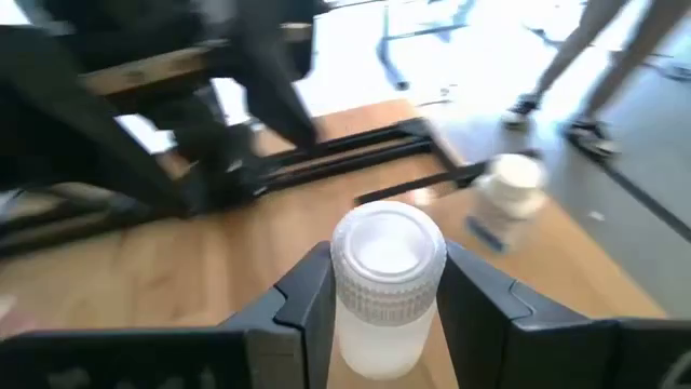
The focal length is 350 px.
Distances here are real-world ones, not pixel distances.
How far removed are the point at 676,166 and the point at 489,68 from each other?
1.215 meters

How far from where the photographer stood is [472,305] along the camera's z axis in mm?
74

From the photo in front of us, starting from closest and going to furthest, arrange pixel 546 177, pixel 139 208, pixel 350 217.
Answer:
pixel 350 217 → pixel 139 208 → pixel 546 177

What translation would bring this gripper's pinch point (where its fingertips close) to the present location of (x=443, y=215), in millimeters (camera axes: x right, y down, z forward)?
(79, 2, 236)

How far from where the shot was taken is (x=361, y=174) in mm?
605

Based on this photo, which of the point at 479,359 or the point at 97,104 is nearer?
the point at 479,359

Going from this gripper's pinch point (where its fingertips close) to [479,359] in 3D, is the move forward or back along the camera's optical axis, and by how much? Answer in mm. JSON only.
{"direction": "back", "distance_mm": 38}

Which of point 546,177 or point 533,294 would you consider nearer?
point 533,294

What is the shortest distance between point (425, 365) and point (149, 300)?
1.255 ft

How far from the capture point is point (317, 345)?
7.4 cm

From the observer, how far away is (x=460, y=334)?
0.266 ft

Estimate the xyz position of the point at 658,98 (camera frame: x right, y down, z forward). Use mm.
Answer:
(1853, -585, 2101)

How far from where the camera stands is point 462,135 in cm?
192.1

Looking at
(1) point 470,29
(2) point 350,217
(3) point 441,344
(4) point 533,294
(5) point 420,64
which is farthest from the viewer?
(1) point 470,29

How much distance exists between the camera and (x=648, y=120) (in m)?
1.963

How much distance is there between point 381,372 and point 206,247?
45.0cm

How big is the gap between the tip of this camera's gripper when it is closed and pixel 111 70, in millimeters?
115

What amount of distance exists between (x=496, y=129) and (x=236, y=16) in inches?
79.44

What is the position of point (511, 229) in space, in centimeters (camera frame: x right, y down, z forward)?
(13.0, 2.8, 28.6)

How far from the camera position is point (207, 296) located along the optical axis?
1.512 feet

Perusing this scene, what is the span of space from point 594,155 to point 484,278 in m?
2.111

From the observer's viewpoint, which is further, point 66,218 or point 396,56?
point 396,56

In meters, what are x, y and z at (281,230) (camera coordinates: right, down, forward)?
(-0.109, 0.054, 0.530)

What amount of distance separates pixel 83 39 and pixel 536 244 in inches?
13.46

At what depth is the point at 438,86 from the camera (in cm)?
228.1

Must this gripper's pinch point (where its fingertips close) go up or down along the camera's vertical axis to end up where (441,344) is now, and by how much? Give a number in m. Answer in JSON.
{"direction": "down", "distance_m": 0.095}

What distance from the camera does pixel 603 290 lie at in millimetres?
287
